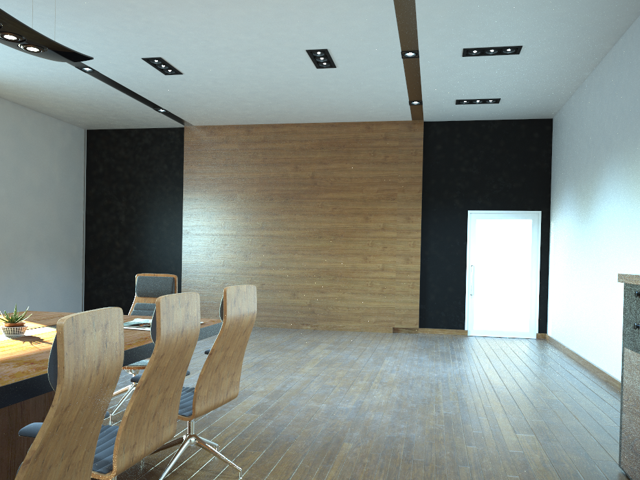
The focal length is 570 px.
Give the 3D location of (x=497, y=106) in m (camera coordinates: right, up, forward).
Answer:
(2.76, 2.08, 9.03)

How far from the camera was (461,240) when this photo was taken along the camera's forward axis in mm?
9915

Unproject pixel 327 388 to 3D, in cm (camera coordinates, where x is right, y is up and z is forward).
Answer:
(7, -147, 562)

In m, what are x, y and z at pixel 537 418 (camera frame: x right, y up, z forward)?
(1.80, -1.48, 4.67)

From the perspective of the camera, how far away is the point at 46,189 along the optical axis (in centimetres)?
1027

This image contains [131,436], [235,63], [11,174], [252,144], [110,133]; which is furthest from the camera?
[110,133]

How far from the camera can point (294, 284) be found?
34.0ft

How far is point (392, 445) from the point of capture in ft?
12.9

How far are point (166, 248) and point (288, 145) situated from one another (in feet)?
10.0

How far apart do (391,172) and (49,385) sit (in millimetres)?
8304

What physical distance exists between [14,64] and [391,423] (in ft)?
21.7

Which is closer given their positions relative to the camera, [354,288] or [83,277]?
[354,288]

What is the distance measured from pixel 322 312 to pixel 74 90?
17.6ft

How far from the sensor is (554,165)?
9.42 meters

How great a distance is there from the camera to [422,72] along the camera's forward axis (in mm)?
7485

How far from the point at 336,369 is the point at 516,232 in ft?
15.7

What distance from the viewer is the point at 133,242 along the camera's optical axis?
11118 mm

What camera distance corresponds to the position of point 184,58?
23.6ft

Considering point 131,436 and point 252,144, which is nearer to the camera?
point 131,436

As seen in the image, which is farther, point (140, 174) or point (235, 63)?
point (140, 174)

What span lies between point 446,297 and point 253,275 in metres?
3.48

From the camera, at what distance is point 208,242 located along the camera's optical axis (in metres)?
10.7

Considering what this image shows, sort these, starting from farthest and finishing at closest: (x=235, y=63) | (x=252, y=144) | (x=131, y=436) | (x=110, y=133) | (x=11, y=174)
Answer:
(x=110, y=133) > (x=252, y=144) > (x=11, y=174) > (x=235, y=63) > (x=131, y=436)
